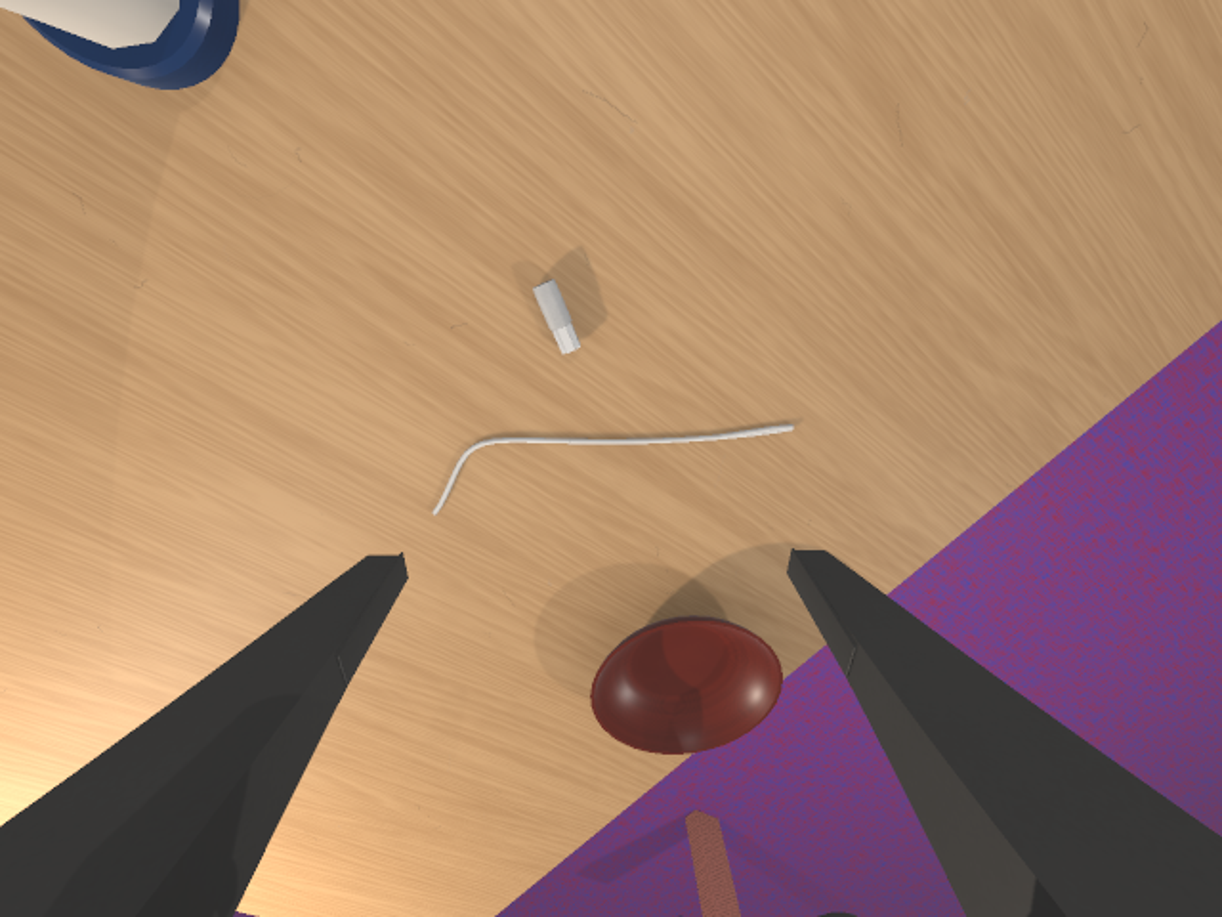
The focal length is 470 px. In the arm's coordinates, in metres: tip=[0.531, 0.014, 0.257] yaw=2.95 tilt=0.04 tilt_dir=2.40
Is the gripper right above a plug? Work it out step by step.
Plug: pixel (556, 316)
Going straight down, the gripper lands at: (588, 357)
Error right in the image ≈ -0.017 m
Error up in the image ≈ 0.027 m
Image right, in the arm's axes = (cos(yaw), sin(yaw)) = (cos(2.95), sin(2.95)) = (-0.982, 0.190)
Image up, in the arm's axes = (-sin(yaw), cos(yaw)) = (-0.190, -0.982)
Move = error right × image right + error up × image up = -0.017 × (-0.982, 0.190) + 0.027 × (-0.190, -0.982) = (0.012, -0.030) m
Goal = tip + move = (0.531, 0.014) + (0.012, -0.030) = (0.543, -0.016) m
Length of the move = √(0.012² + (-0.030)²) = 0.032 m
Lined up (within 0.02 m)? 0.032 ≥ 0.02, so no
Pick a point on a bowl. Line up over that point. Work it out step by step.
Bowl: pixel (686, 684)
Going straight down, the gripper lands at: (588, 357)
Error right in the image ≈ 0.081 m
Error up in the image ≈ -0.289 m
Image right, in the arm's axes = (cos(yaw), sin(yaw)) = (cos(2.95), sin(2.95)) = (-0.982, 0.190)
Image up, in the arm's axes = (-sin(yaw), cos(yaw)) = (-0.190, -0.982)
Move = error right × image right + error up × image up = 0.081 × (-0.982, 0.190) + (-0.289) × (-0.190, -0.982) = (-0.025, 0.299) m
Goal = tip + move = (0.531, 0.014) + (-0.025, 0.299) = (0.506, 0.313) m
Length of the move = √((-0.025)² + 0.299²) = 0.300 m
Lined up before the move (within 0.02 m)? 0.300 ≥ 0.02, so no
